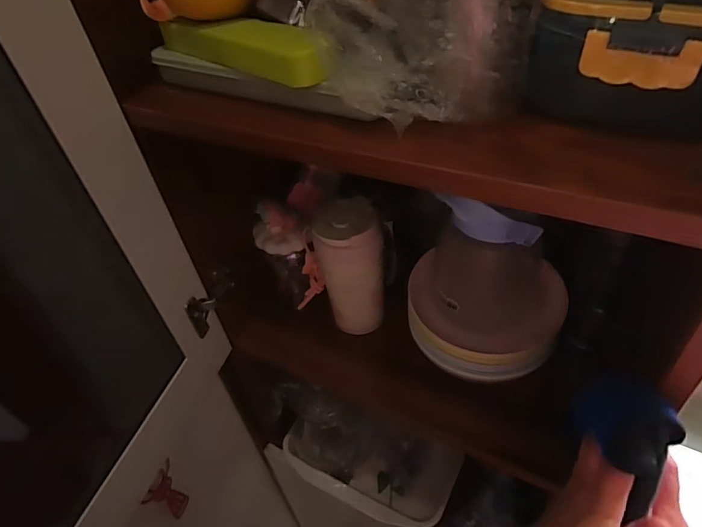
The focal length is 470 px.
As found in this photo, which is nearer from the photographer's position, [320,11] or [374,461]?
[320,11]

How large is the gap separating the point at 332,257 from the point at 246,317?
0.599ft

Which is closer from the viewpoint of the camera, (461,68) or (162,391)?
(461,68)

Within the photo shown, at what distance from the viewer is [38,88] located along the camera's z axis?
1.155 ft

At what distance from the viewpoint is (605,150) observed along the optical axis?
27.9 centimetres

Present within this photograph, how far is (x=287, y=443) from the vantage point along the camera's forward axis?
86.1 centimetres

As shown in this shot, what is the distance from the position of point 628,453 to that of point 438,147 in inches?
9.67

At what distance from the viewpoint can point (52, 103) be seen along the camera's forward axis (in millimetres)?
364

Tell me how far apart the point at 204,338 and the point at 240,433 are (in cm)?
30.6

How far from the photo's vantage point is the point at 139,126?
0.445 m

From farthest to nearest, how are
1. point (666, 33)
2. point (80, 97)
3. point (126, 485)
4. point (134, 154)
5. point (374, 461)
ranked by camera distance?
point (374, 461) > point (126, 485) > point (134, 154) > point (80, 97) > point (666, 33)

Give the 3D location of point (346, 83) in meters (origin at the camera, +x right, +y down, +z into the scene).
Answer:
(-0.003, -0.125, 0.325)

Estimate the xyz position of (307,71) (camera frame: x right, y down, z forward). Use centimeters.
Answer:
(-3.1, -13.5, 33.1)

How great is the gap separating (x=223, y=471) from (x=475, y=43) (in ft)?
2.591

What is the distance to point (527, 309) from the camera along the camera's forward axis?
1.617ft

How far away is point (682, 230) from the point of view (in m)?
0.253

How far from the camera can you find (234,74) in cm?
38.7

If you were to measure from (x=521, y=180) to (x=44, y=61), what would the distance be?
1.168 feet

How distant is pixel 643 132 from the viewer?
0.901ft

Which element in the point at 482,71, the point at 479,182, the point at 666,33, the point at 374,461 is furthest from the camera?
the point at 374,461

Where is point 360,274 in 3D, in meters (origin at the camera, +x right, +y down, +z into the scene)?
(0.011, 0.014, 0.554)

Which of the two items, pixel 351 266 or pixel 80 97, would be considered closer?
pixel 80 97

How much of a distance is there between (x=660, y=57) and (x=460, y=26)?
0.109m
